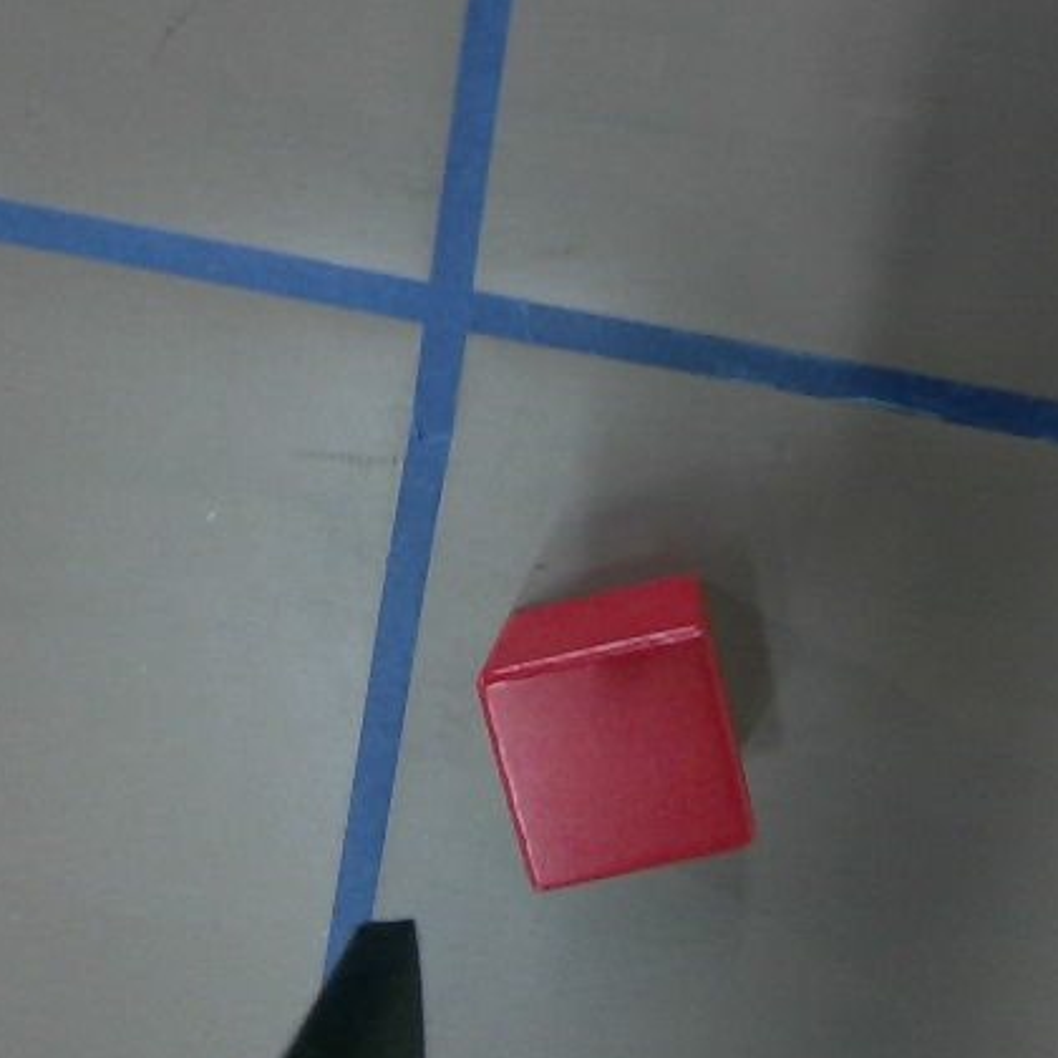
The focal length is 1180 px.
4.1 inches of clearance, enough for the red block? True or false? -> True
